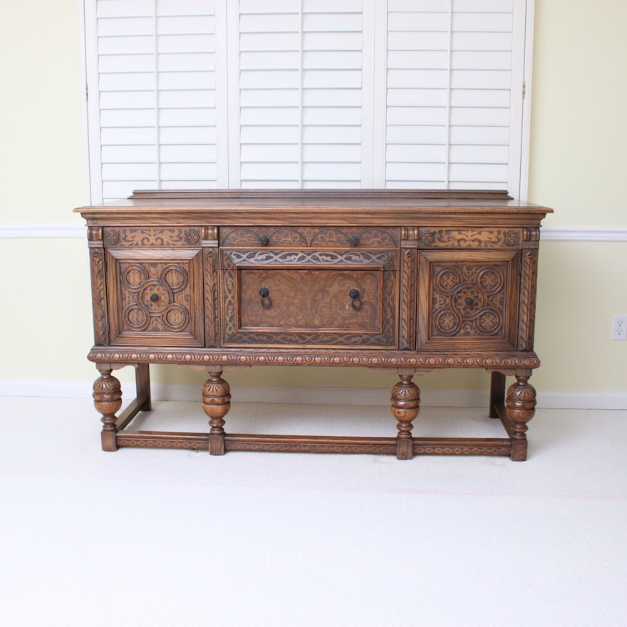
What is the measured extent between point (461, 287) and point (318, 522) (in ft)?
2.98

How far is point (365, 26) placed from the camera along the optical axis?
282cm

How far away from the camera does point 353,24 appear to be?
2.82 meters

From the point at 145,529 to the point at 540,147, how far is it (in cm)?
208

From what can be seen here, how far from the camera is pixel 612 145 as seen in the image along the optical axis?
9.51 ft

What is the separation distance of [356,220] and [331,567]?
1.10m

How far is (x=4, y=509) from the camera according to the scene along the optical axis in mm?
2154

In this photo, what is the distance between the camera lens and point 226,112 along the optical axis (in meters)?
2.90

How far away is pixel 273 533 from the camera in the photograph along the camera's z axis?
2.03 metres

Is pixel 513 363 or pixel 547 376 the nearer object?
pixel 513 363

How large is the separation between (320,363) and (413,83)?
3.95 feet

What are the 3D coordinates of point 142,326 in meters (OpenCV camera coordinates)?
(-0.60, 0.05, 2.52)

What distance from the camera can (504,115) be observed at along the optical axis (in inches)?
113

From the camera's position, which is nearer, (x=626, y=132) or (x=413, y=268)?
(x=413, y=268)

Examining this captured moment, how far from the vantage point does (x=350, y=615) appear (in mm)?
1664

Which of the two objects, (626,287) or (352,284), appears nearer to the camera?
(352,284)

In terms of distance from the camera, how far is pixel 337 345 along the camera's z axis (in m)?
2.48

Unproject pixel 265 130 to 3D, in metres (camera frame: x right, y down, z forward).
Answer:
(-0.19, -0.74, 2.91)

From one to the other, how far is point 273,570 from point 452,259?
3.80 ft

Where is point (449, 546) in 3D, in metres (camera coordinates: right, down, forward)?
(0.37, 0.64, 1.96)

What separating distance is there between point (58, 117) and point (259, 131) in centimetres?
86
